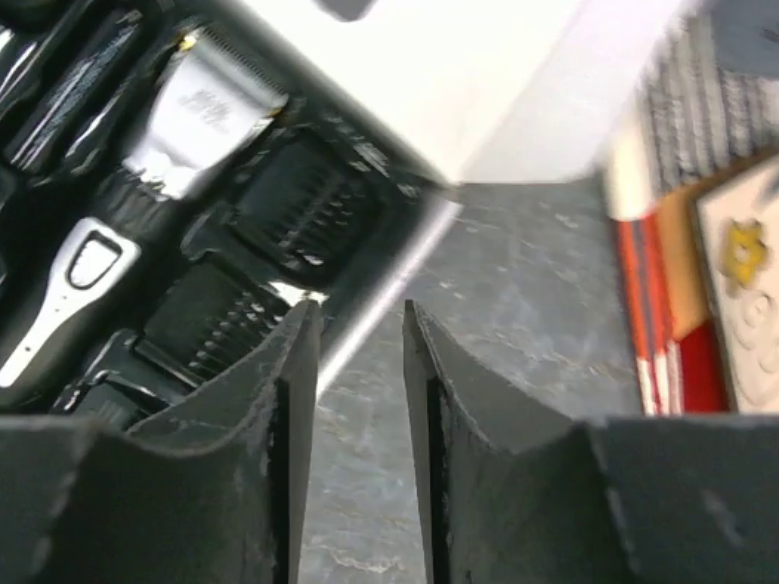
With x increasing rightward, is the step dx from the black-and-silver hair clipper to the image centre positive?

yes

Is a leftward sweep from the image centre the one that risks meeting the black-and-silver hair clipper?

yes

